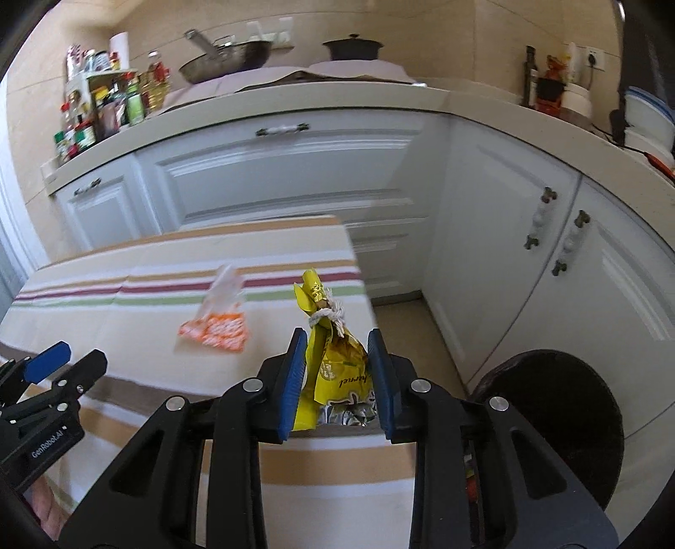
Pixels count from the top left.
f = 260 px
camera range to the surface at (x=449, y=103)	49.3cm
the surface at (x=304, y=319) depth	21.1cm
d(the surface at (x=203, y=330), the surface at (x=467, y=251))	61.1cm
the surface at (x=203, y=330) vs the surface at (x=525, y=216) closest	the surface at (x=203, y=330)
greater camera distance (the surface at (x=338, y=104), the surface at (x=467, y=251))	the surface at (x=467, y=251)
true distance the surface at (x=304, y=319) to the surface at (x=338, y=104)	48.6cm
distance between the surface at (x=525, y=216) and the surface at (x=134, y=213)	92.7cm
